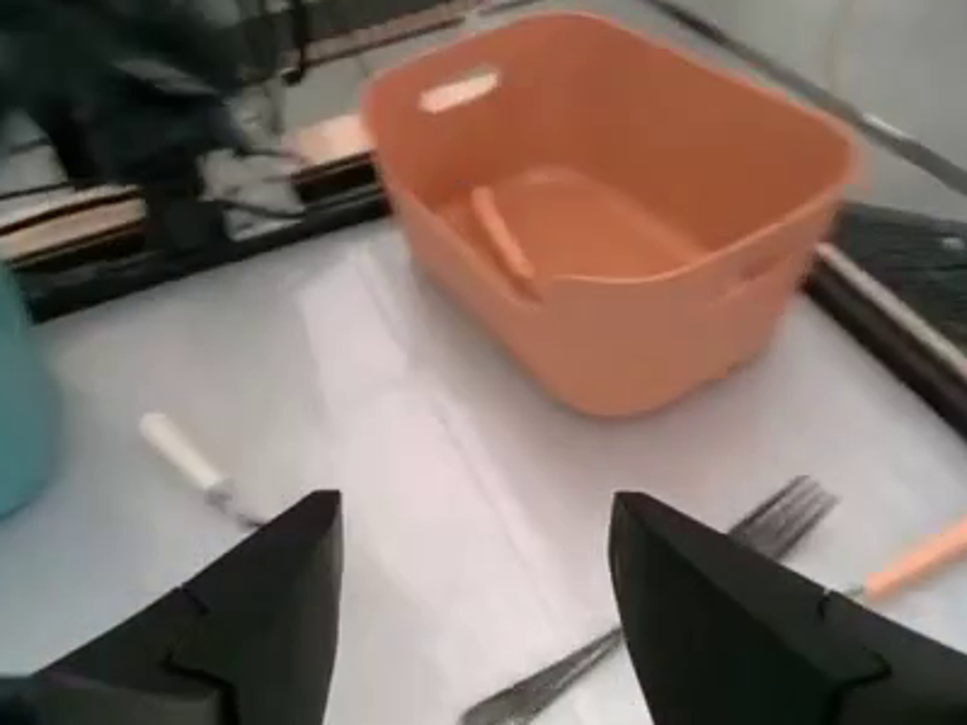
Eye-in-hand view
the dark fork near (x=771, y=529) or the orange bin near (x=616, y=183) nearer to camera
the dark fork
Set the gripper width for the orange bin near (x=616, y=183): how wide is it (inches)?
about 11.4 in
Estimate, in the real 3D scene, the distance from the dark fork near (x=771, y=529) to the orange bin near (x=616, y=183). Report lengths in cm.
about 30.2 cm
